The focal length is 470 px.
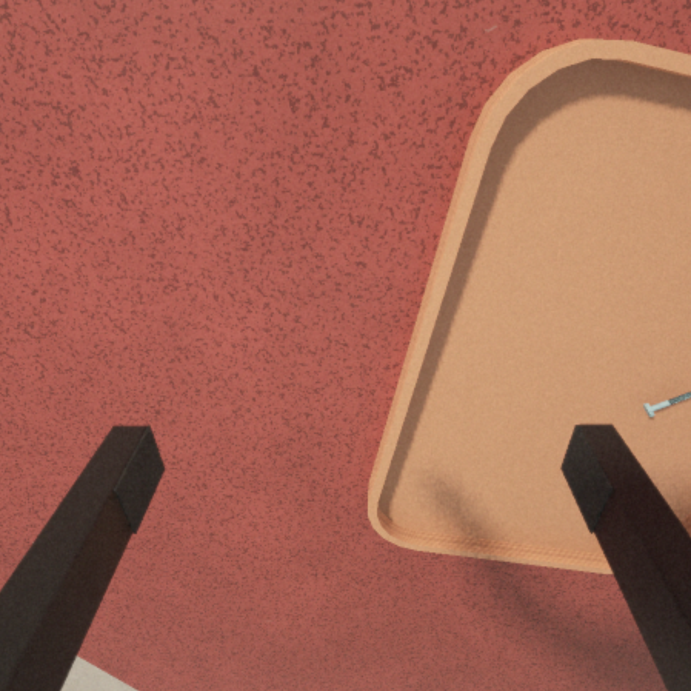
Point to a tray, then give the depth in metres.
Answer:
(597,303), 0.213 metres

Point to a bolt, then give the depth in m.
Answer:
(667, 402), 0.236 m

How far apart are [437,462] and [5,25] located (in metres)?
0.265

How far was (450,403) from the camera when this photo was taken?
24.6cm

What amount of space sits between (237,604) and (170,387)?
20.7 cm

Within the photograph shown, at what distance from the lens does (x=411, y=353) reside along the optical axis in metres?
0.222

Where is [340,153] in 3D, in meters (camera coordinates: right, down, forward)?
(-0.002, -0.075, 0.186)

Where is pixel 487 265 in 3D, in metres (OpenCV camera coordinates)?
(0.062, -0.035, 0.205)

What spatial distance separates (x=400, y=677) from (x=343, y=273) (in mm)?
392

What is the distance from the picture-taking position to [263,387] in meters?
0.248

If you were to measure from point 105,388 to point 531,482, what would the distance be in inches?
9.61

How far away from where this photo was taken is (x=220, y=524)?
30.9cm

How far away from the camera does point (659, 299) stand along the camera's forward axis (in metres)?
0.210

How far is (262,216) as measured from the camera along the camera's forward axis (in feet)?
0.657

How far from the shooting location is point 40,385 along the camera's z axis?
25.2cm

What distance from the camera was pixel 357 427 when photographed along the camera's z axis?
0.856 ft
